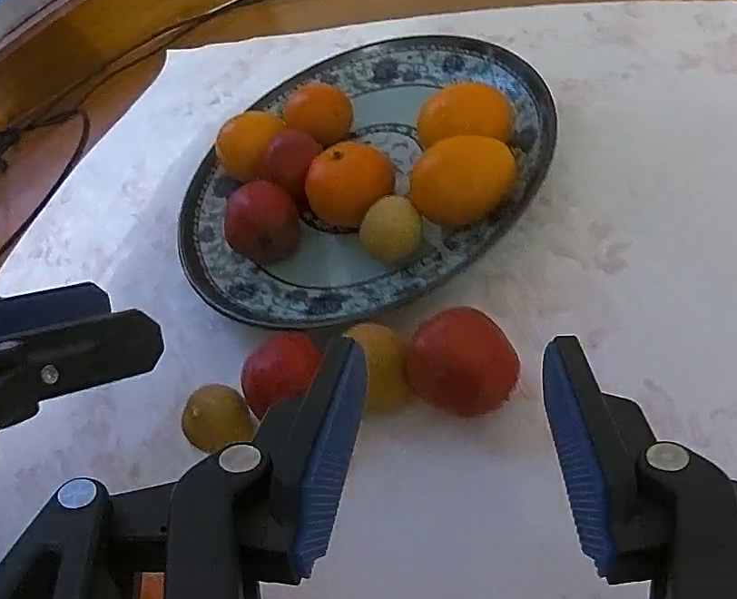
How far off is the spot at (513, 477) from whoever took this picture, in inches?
about 6.1 in
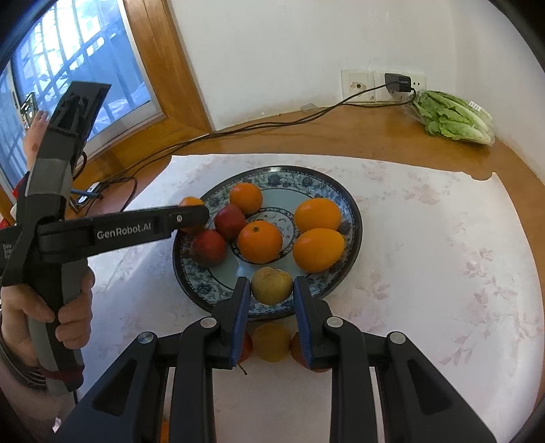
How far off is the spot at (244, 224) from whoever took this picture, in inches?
about 7.4 in
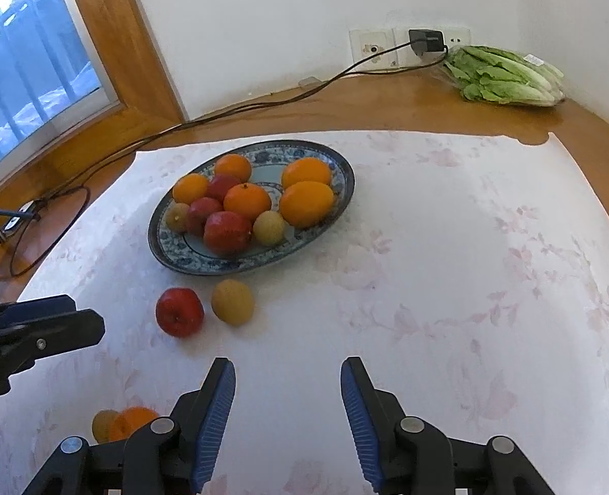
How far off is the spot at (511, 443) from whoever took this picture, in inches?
about 2.4 in
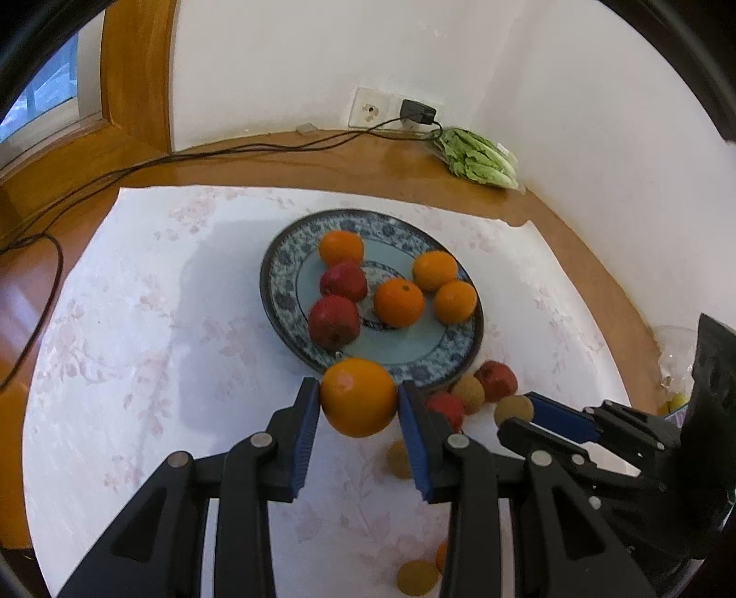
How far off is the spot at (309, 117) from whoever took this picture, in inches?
about 16.4 in
